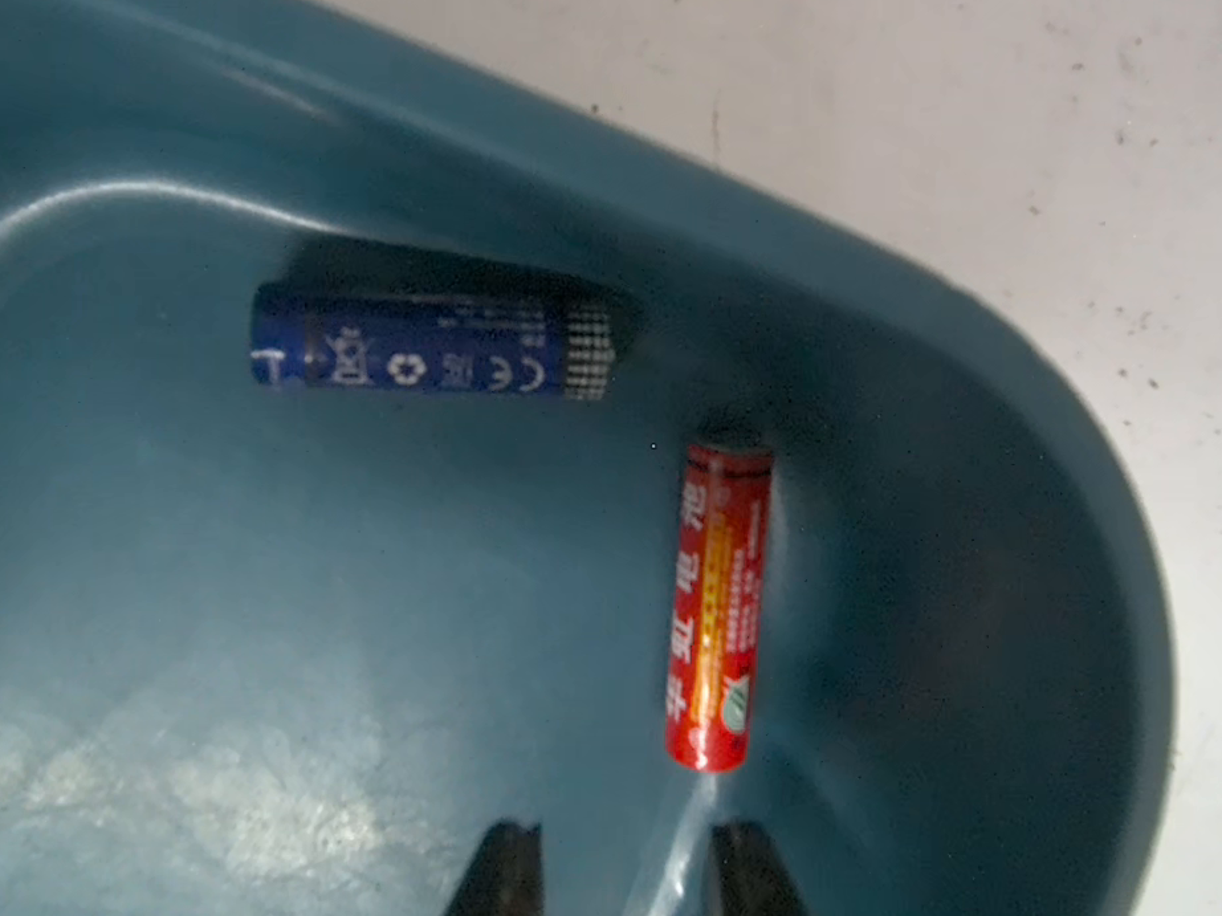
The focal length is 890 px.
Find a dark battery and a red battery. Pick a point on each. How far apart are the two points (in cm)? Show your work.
Dark battery: pixel (324, 340), depth: about 11.9 cm
Red battery: pixel (729, 472), depth: about 13.6 cm
Difference across the image: about 5.9 cm
Depth difference = 13.6 - 11.9 = 1.7 cm
Straight-line distance = sqrt(difference across the image^2 + depth difference^2) = sqrt(5.9^2 + 1.7^2) = 6.1 cm
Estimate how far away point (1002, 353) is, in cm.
8.1
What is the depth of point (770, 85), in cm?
13.9
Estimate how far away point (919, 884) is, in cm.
11.2
